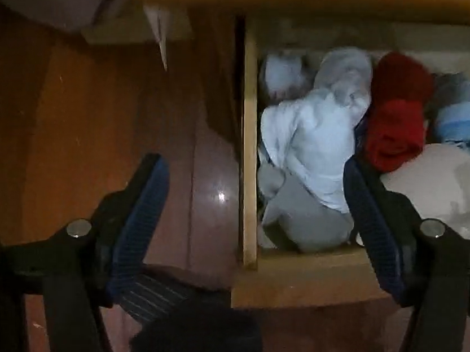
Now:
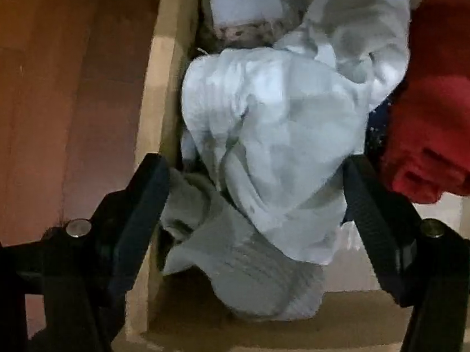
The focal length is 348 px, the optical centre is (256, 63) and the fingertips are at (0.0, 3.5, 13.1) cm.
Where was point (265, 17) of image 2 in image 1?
[295, 84]
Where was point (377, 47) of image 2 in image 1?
[353, 91]
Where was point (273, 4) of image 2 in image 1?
[297, 77]
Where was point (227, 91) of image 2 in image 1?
[287, 121]
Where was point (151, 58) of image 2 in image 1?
[245, 111]
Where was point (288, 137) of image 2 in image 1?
[318, 138]
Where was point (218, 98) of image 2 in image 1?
[282, 125]
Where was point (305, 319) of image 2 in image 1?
[341, 243]
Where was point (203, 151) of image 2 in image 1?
[274, 154]
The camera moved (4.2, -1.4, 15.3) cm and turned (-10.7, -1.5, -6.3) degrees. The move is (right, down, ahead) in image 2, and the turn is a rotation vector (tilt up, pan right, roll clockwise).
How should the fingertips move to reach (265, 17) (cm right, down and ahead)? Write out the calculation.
Same point in image 1: (295, 84)
Lens distortion: small
With the camera's turn undone = (295, 84) rotated by (10.7, 1.5, 6.3) degrees = (306, 24)
Parallax in x = 306 − 265 = 41 px
Pixels from centre = 306 − 256 = 50 px
Depth = (focal length × move right − pixels from centre × move ahead) ÷ parallax = (348 × 4.2 − 50 × 15.3) ÷ 41 = (1461.6 − 765) ÷ 41 = 696.6 ÷ 41 = 17.0 cm
Right of the camera = (x − centre x) × depth ÷ focal length = (265 − 256) × 17.0 ÷ 348 = 0.4 cm
Down from the camera = (y − centre y) × depth ÷ focal length = (17 − 63) × 17.0 ÷ 348 = -2.2 cm
Offset = (right, down, depth) − fingertips = (0.4, -2.2, 17.0) − (0.0, 3.5, 13.1) = (0.4, -5.7, 3.9) cm
Would the fingertips close on that exact spot? no
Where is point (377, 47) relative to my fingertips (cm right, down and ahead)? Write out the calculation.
Same point in image 1: (353, 91)
Lens distortion: too large to triangulate
Estimated depth ≈ 14.2 cm
Right of the camera ≈ 5.2 cm
Down from the camera ≈ -0.7 cm
Offset = (right, down, depth) − fingertips = (5.2, -0.7, 14.2) − (0.0, 3.5, 13.1) = (5.2, -4.2, 1.1) cm
Would the fingertips close on that exact spot? no
